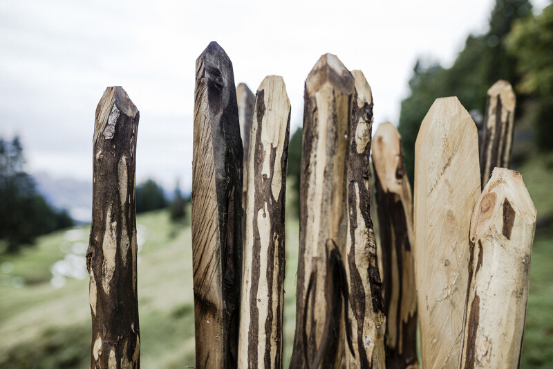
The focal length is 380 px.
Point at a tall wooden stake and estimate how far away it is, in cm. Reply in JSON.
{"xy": [323, 217], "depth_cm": 44.8}
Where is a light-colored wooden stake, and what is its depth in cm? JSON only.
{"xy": [443, 226], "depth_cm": 55.7}
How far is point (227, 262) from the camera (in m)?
0.559
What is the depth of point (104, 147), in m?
0.512
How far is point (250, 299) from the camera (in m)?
0.528
